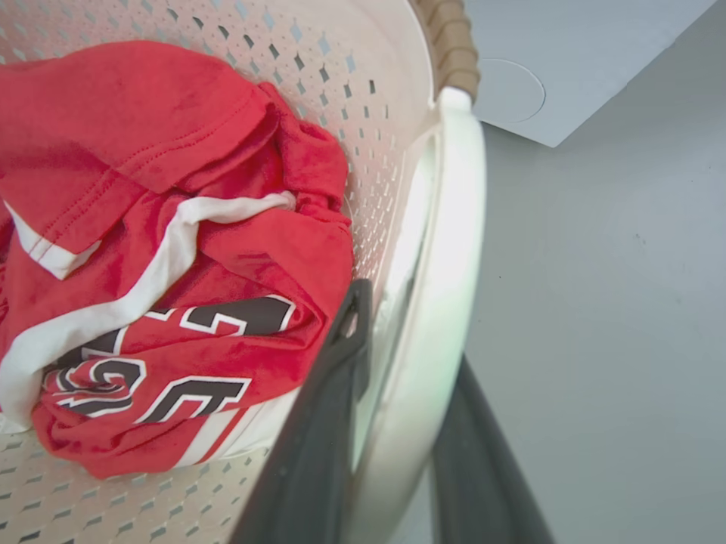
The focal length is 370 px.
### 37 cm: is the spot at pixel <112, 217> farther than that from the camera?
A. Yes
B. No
B.

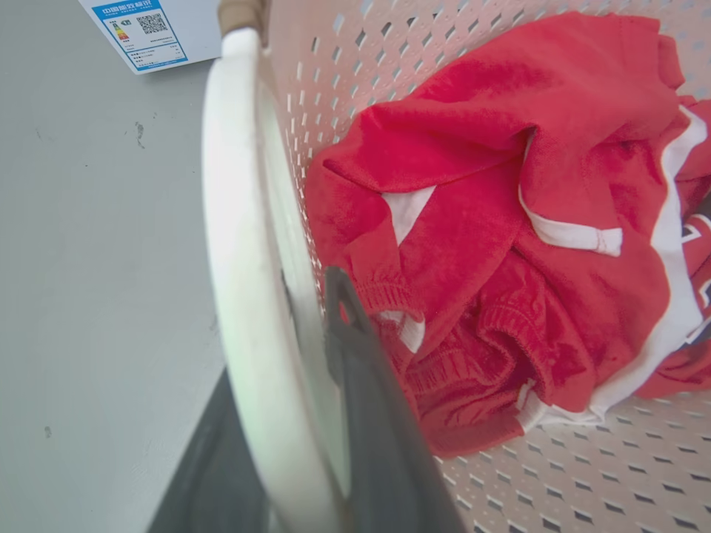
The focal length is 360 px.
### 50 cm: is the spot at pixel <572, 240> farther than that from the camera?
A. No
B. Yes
A.

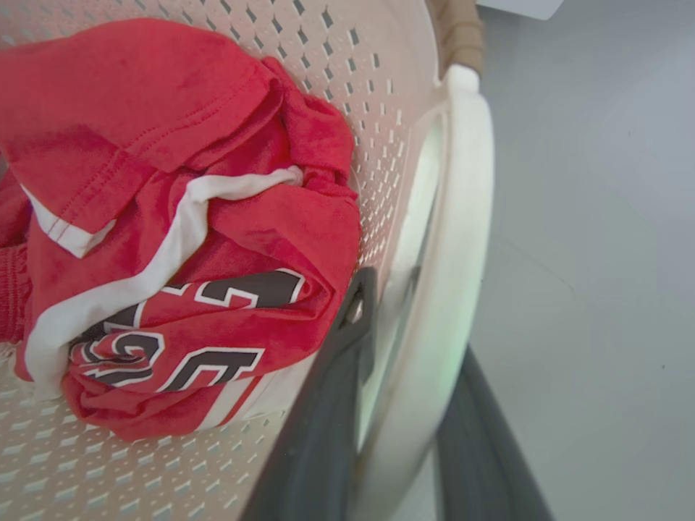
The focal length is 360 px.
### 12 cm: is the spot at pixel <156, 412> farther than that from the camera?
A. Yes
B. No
A.

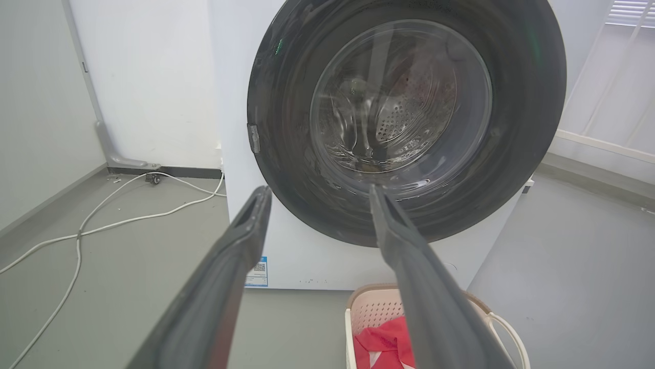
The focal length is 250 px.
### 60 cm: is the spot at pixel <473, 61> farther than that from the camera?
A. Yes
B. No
B.

